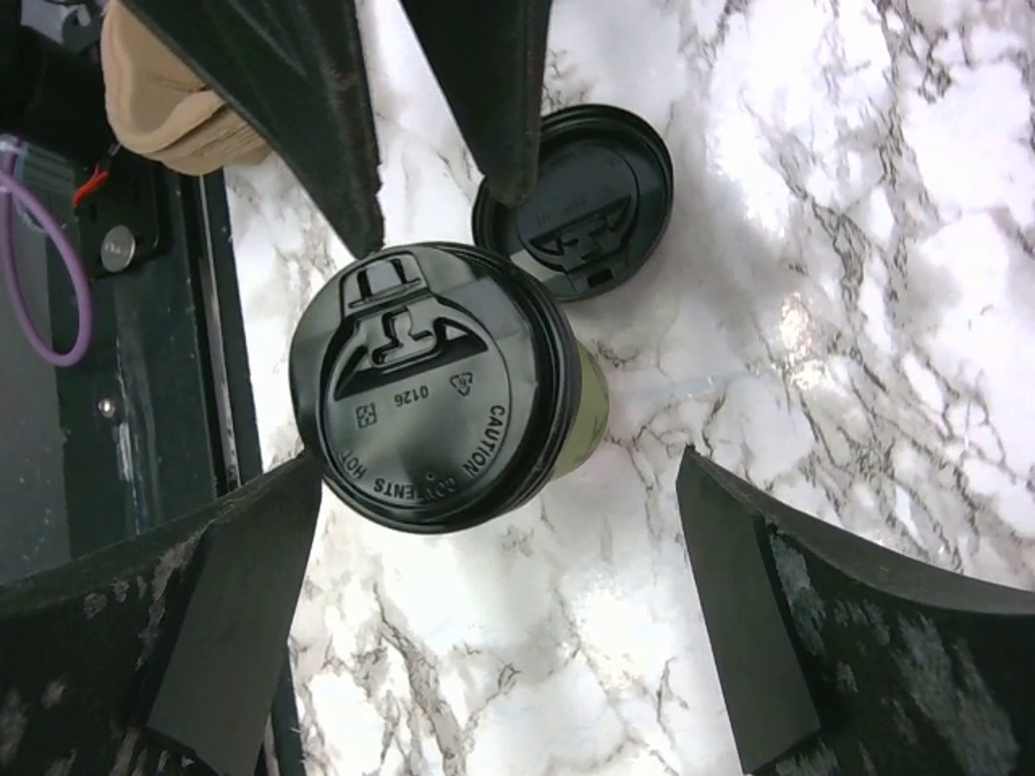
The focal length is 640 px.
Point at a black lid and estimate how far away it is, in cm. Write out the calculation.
Position in the image: (437, 380)
Opposite edges: (291, 388), (579, 388)
Size in the image = 579 - 291 = 288 px
Real size ~ 8.4 cm
Depth = focal length * real size / size in the image = 640 * 8.4 / 288 = 18.7 cm
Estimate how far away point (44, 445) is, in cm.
41.9
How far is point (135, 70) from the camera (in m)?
0.324
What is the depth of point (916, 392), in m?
0.237
